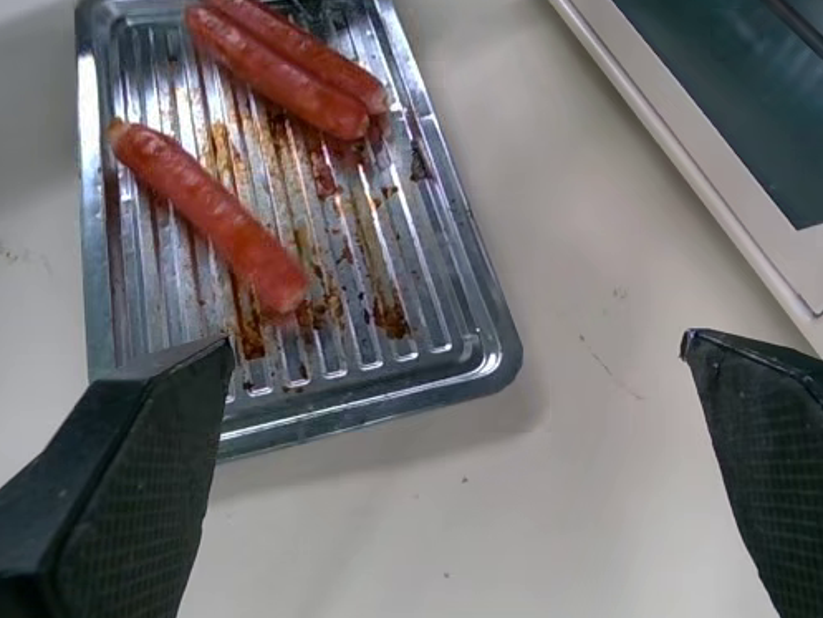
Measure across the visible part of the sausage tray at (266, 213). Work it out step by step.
Physical span ~ 14.4 cm
Opposite edges: (82, 229), (465, 196)
Span in pixels = sqrt((465 - 82)**2 + (229 - 196)**2) = 384 px
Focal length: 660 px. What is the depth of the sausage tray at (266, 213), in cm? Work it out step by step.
Distance from the camera = focal length * physical span / span in pixels = 660 * 14.4 / 384 = 24.8 cm
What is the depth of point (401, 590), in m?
0.201
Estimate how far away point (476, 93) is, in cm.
31.3
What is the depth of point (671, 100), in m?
0.265
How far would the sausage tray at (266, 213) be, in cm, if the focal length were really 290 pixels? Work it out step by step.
Distance from the camera = focal length * physical span / span in pixels = 290 * 14.4 / 384 = 10.9 cm
